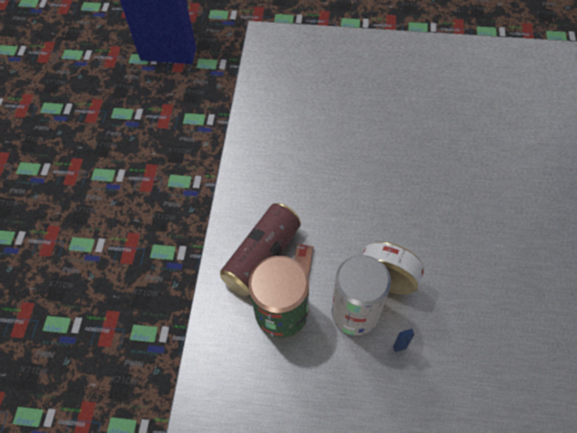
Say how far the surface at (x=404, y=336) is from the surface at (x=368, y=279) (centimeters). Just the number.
9
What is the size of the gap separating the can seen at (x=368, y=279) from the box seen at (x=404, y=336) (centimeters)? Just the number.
3
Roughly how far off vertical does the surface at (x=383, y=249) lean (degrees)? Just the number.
67
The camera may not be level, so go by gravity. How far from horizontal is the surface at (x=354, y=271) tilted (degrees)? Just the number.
0
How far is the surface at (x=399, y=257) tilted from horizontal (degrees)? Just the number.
9
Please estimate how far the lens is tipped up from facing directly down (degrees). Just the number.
29
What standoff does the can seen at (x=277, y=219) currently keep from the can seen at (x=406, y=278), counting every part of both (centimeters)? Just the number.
10
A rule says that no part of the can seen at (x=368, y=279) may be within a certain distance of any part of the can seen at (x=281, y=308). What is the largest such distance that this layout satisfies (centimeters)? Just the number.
3
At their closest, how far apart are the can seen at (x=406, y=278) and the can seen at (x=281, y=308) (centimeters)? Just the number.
8
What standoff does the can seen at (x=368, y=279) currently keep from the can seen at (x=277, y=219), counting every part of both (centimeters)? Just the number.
10
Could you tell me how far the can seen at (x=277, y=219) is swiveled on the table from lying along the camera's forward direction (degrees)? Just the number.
36
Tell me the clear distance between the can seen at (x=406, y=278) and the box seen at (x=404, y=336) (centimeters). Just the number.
6
